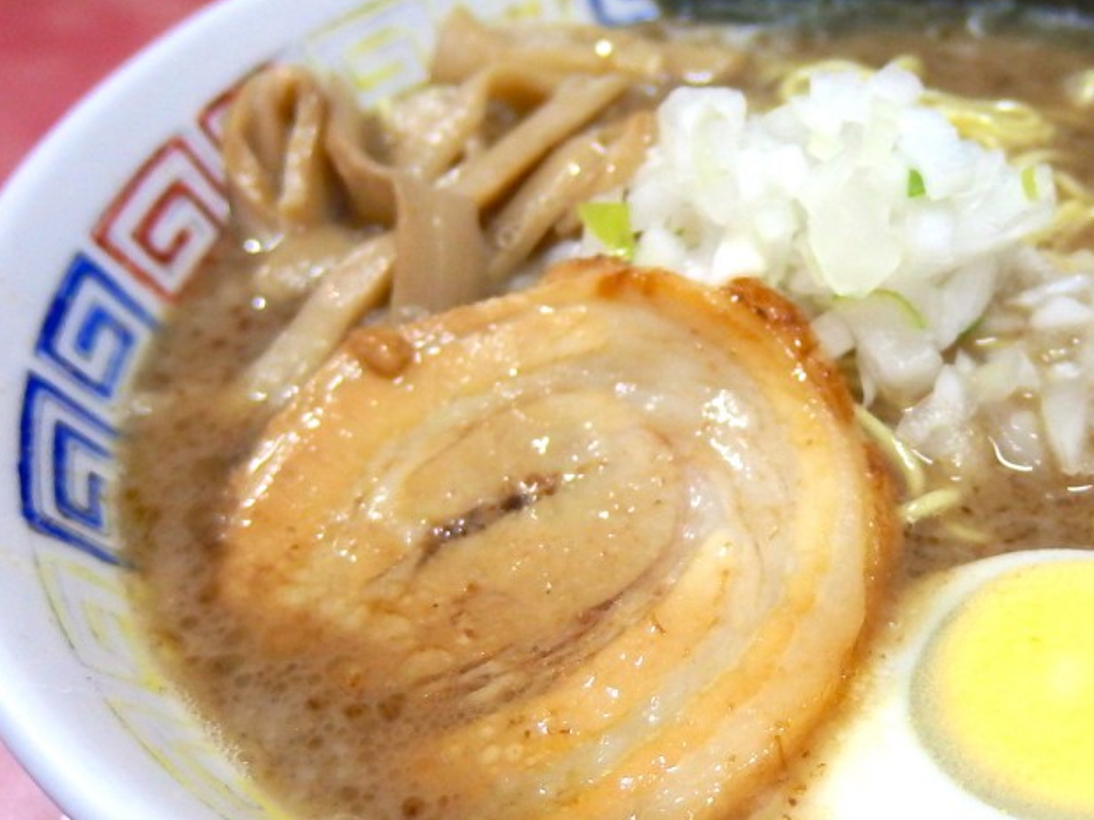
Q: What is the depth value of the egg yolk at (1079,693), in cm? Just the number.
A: 18
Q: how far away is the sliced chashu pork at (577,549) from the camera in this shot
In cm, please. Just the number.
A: 20
